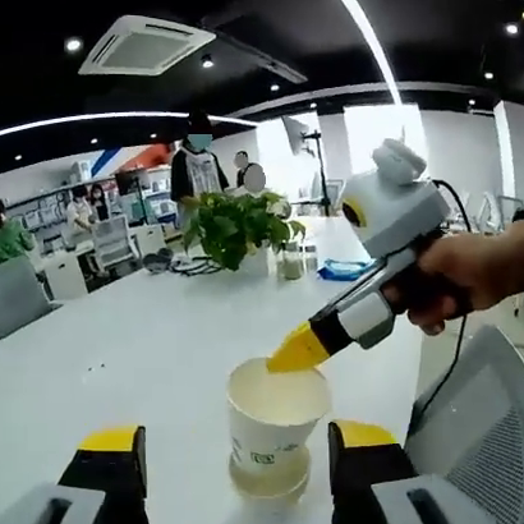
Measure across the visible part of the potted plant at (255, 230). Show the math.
True size ~ 39.1 cm
Endpoints: (184, 232), (304, 230)
Size in the image = sqrt((304 - 184)**2 + (232 - 230)**2) = 120 px
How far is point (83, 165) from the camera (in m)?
4.372
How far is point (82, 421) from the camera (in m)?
0.398
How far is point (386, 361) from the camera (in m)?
0.433
